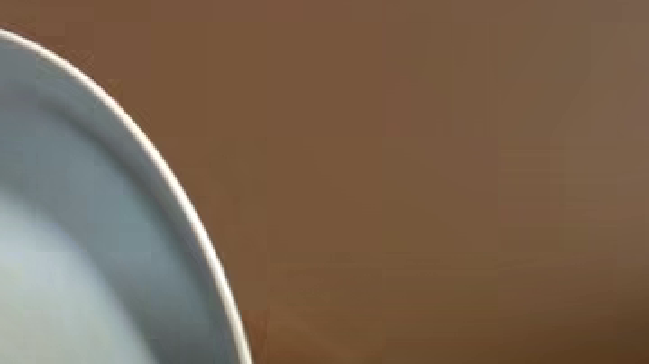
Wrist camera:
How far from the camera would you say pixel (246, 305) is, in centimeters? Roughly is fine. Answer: Approximately 62 cm.
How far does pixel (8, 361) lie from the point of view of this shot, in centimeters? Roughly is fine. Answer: It's roughly 13 cm from the lens.
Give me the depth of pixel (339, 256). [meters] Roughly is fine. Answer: About 0.59 m.
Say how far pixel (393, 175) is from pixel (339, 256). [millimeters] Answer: ~104 mm
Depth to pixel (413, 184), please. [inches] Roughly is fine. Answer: 22 in or so.
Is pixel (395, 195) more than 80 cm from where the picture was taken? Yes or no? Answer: no
